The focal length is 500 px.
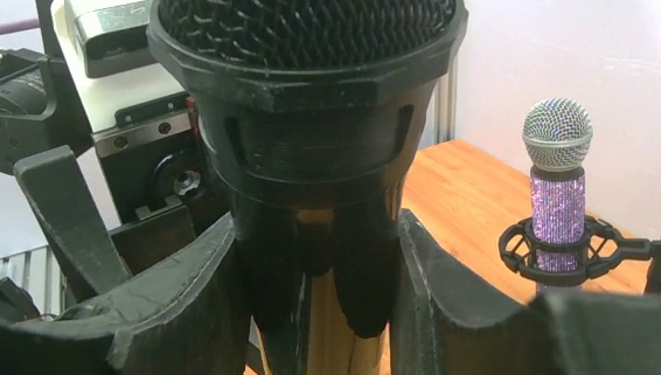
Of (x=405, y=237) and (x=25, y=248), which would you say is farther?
(x=25, y=248)

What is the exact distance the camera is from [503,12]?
80.4 cm

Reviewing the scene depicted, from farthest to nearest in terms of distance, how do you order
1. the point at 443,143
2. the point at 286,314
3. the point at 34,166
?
the point at 443,143
the point at 34,166
the point at 286,314

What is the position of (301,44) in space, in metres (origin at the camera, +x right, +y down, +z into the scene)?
(-0.004, -0.021, 0.074)

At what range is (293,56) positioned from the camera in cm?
7.4

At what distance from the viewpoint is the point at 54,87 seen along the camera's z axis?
0.29 m

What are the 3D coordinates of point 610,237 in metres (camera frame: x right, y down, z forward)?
(0.240, 0.043, 0.429)

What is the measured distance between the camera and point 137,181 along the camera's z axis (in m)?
0.24

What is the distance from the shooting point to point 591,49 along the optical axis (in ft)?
2.23

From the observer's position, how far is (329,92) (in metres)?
0.08

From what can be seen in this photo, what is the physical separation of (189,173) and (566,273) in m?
0.32

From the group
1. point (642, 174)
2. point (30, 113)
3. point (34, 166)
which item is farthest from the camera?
point (642, 174)

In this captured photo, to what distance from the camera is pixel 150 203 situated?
0.25m

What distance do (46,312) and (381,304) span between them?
67.4 centimetres

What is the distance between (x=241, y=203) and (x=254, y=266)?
2.0 cm

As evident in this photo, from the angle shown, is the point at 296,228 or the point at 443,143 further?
the point at 443,143

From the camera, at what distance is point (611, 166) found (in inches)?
27.97

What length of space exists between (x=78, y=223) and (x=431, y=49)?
0.17m

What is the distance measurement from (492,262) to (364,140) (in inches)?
25.19

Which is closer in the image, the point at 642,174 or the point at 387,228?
the point at 387,228

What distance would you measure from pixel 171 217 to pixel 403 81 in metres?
0.19

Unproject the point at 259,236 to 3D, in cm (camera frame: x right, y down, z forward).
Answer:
(-1.5, 1.0, 10.9)

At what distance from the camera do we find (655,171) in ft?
2.14
